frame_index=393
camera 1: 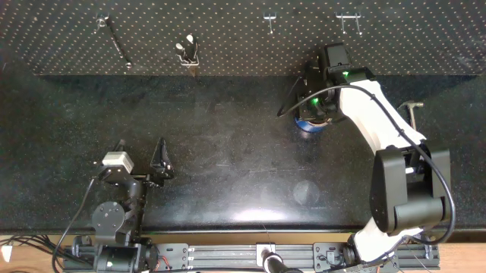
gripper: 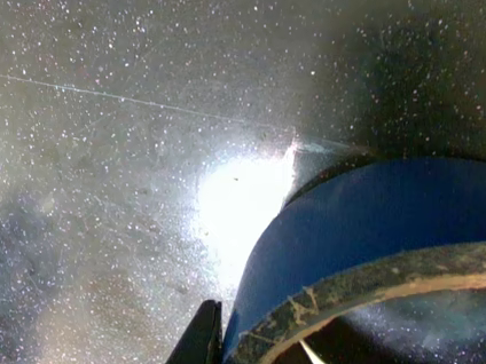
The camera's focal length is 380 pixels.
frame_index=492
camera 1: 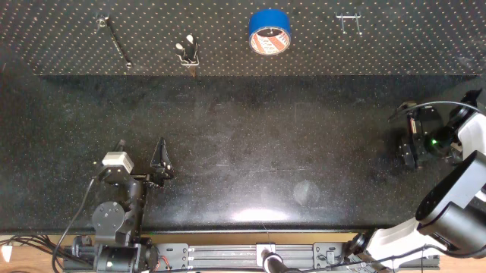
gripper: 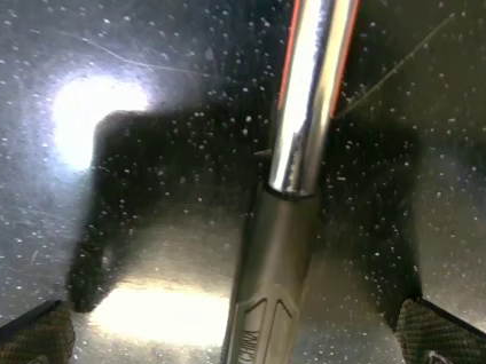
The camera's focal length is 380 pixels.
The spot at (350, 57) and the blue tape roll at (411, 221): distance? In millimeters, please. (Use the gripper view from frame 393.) 59
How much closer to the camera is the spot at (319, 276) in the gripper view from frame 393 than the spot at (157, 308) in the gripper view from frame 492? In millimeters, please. 47
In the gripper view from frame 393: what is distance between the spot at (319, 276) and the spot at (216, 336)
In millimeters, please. 36
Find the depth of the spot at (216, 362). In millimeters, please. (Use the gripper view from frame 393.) 76
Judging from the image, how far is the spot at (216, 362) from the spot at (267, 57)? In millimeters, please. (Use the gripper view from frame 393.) 81
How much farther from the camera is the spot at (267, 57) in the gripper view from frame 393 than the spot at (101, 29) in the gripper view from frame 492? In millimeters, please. 29
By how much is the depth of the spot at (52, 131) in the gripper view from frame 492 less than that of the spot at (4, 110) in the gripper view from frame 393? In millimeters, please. 62
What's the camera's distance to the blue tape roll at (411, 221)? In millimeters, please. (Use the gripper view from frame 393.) 57
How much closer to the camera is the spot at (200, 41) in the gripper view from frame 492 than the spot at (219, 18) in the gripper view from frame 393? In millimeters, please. 31
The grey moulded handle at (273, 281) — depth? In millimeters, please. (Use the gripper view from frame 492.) 90
